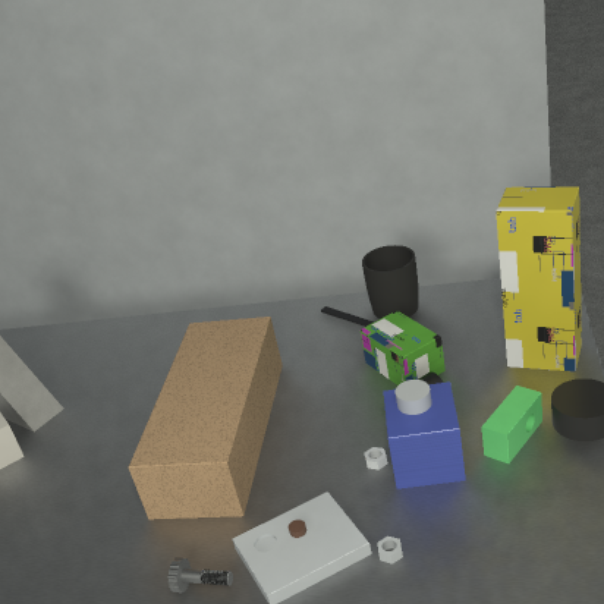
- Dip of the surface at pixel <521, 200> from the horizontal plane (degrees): 0 deg
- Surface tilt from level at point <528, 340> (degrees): 90 deg
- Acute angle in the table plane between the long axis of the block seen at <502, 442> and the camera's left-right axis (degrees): 51 deg
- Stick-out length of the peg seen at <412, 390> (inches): 0.6 in
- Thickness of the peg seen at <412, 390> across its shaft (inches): 1.2 in
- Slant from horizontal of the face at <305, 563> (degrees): 0 deg
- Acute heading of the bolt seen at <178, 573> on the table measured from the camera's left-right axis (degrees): 14 deg
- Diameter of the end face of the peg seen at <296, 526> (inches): 0.6 in
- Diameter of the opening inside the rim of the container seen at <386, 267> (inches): 2.2 in
